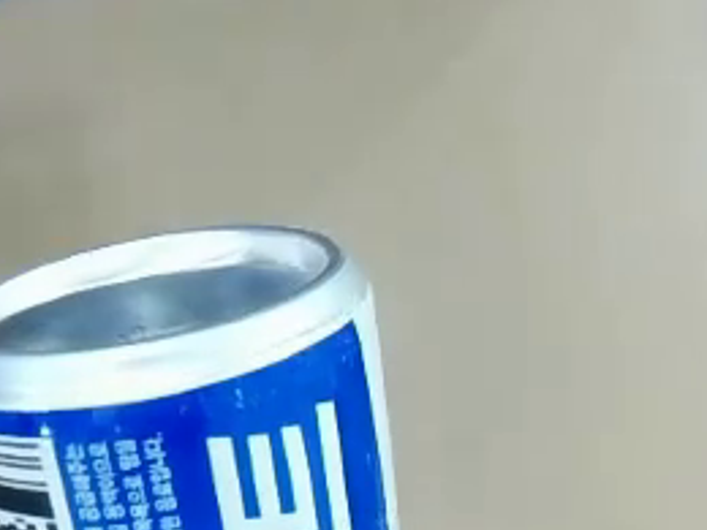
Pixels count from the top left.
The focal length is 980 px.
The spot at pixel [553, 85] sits 548 millimetres from the camera.
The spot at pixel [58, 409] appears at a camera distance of 87 millimetres.
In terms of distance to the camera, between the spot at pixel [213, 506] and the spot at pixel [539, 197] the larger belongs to the spot at pixel [539, 197].
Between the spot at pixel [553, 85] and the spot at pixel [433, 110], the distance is 80 millimetres.
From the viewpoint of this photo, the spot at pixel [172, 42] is 463 millimetres away.
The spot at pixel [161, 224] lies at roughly 459 millimetres from the camera.
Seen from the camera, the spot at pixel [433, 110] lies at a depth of 517 millimetres.
